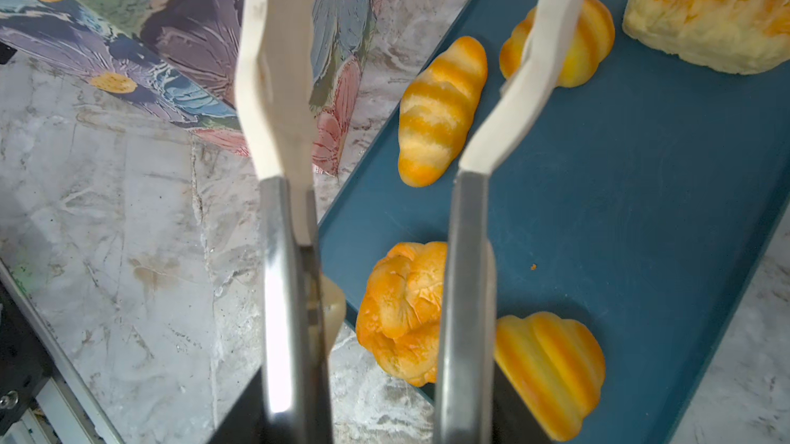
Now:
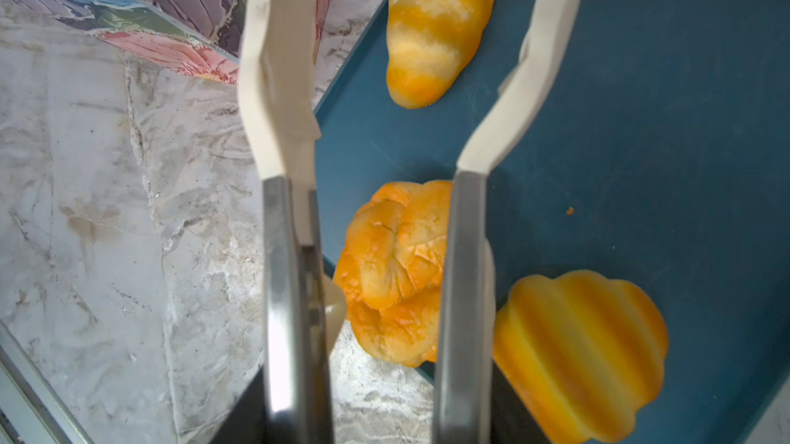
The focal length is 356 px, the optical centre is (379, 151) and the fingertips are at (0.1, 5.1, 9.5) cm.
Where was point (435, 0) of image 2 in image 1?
[433, 113]
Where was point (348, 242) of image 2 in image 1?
[370, 287]
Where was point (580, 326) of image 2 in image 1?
[538, 349]
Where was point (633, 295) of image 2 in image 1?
[579, 331]
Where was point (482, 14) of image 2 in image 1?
[466, 123]
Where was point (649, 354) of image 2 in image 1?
[588, 372]
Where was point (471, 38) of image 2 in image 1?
[458, 140]
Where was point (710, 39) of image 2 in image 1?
[626, 144]
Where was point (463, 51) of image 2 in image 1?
[452, 149]
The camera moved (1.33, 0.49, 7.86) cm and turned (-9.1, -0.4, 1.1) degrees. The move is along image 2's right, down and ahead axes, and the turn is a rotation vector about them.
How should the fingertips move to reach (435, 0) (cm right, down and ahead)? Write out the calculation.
Same point in image 1: (433, 113)
Lens distortion: small, but non-square pixels can throw off triangulation
Depth by eye ≈ 19.8 cm
Right of the camera ≈ 3.1 cm
Down from the camera ≈ -7.9 cm
From the fingertips = (right, down, depth) - fingertips = (3.1, -7.9, 19.8) - (0.1, 5.1, 9.5) = (3.0, -13.0, 10.3) cm
Would the fingertips close on that exact spot? no
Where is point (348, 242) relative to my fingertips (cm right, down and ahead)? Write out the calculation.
Same point in image 1: (370, 287)
Lens distortion: small
With the camera's turn undone = (370, 287) rotated by (9.1, 0.4, -1.1) degrees = (375, 226)
Disparity in x = 375 - 348 = 27 px
Pixels from centre = 375 - 379 = -4 px
Depth = (focal length × move right - pixels from centre × move ahead) / disparity = (356 × 1.33 - (-4) × 7.86) / 27 = (473.48 - (-31.44)) / 27 = 504.92 / 27 = 18.7 cm
Right of the camera ≈ -1.6 cm
Down from the camera ≈ 4.4 cm
From the fingertips = (right, down, depth) - fingertips = (-1.6, 4.4, 18.7) - (0.1, 5.1, 9.5) = (-1.7, -0.7, 9.2) cm
Would the fingertips close on that exact spot? no
